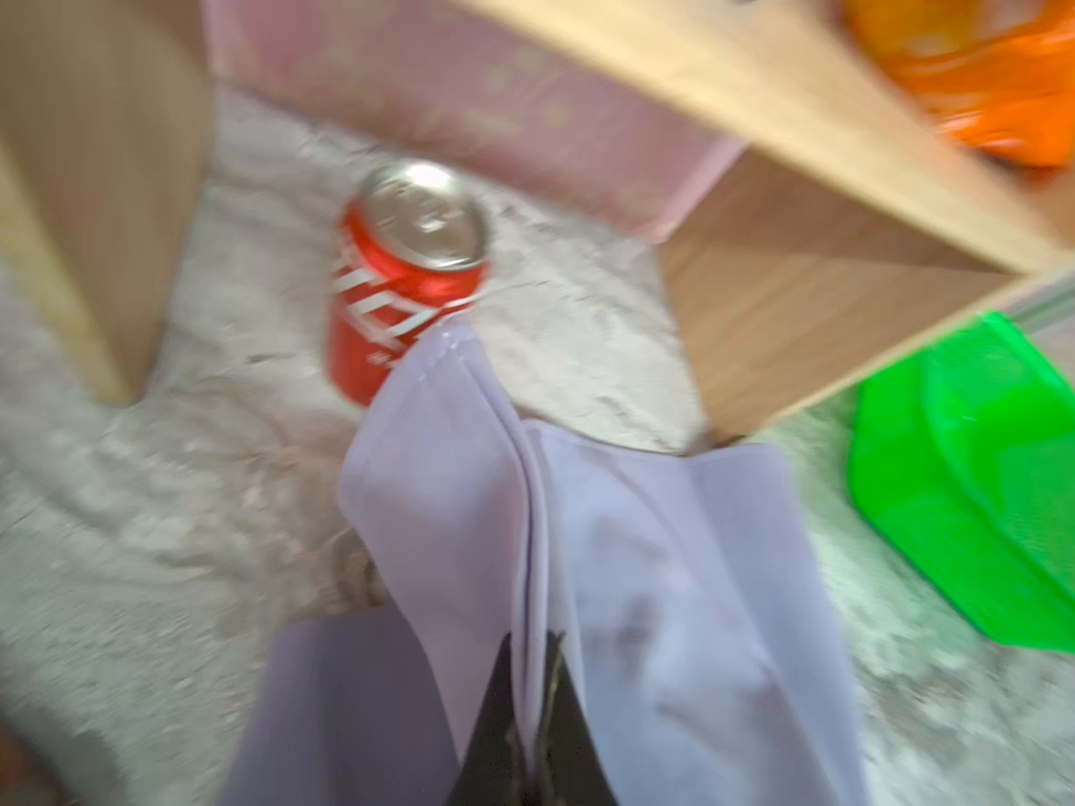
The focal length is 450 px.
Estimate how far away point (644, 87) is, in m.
0.115
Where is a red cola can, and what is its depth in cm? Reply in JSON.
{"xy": [412, 264], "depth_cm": 17.2}
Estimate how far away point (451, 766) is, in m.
0.197
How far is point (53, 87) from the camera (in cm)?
12.5
